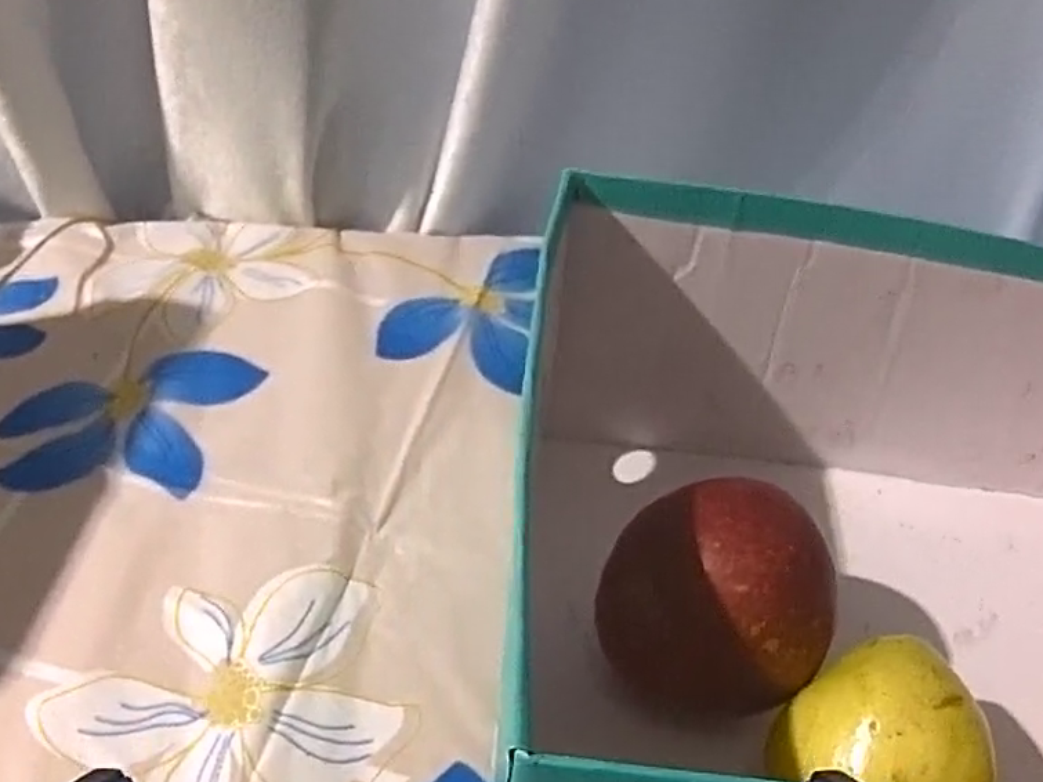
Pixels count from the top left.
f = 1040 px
Prompt: If the photo were rotated 180 degrees, would the yellow-green pear be to the left or right of the dark red apple?
Response: Left.

Prompt: Is pulling the dark red apple to the left in the photo a way to move it away from the yellow-green pear?
Response: Yes.

Prompt: If this photo were flipped upside down, would the yellow-green pear appear above the dark red apple?
Response: Yes.

